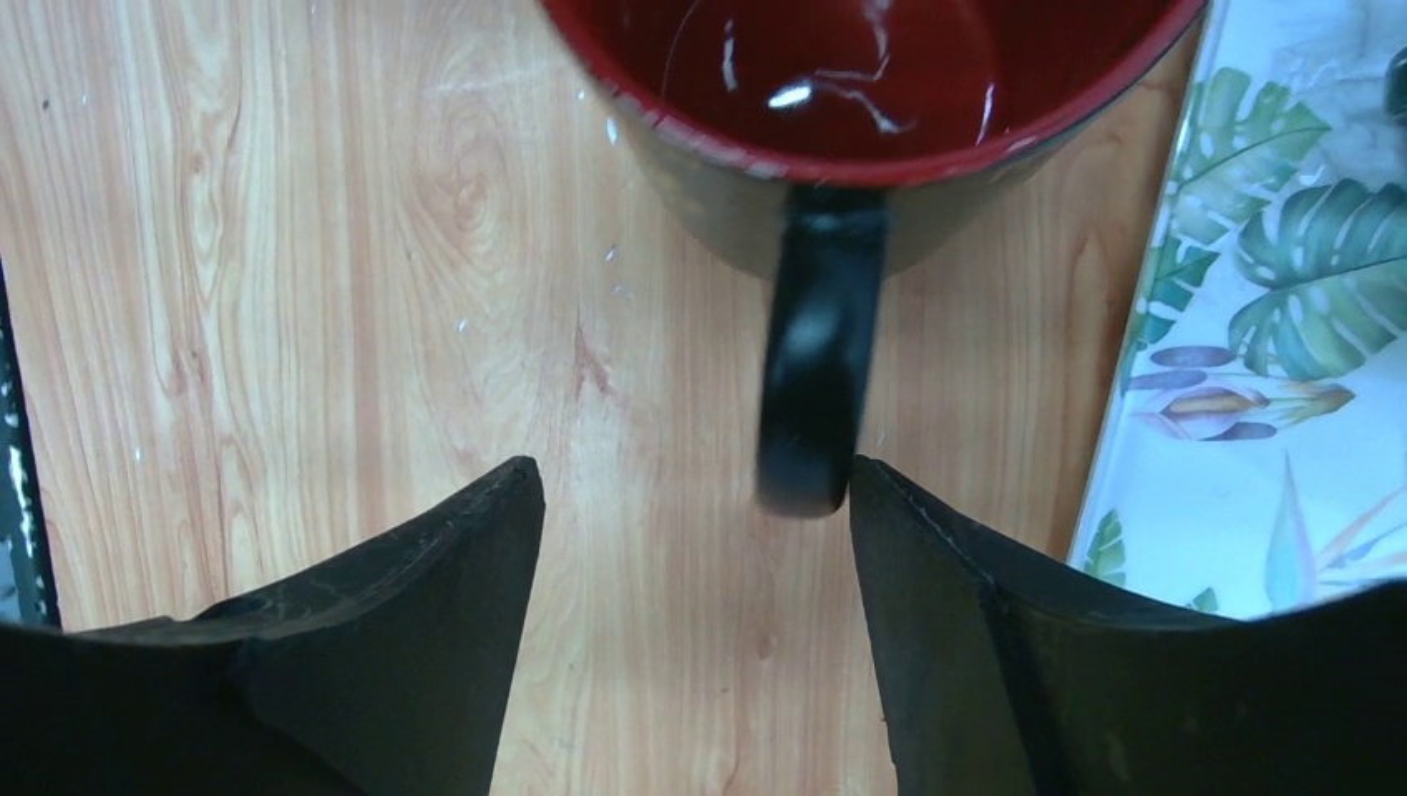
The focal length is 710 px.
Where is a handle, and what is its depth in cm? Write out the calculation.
Position in the image: (837, 216)
Opposite edges: (766, 343), (870, 358)
Span in the image = sqrt((870 - 766)^2 + (358 - 343)^2) = 105 px
Physical span ≈ 1.5 cm
Depth = focal length * physical span / span in the image = 710 * 1.5 / 105 = 10.1 cm
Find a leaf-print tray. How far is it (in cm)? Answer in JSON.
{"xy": [1243, 518], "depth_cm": 21.7}
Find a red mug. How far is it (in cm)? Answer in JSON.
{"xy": [833, 120], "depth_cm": 20.9}
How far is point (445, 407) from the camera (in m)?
0.24
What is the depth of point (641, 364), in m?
0.23
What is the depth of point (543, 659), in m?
0.25
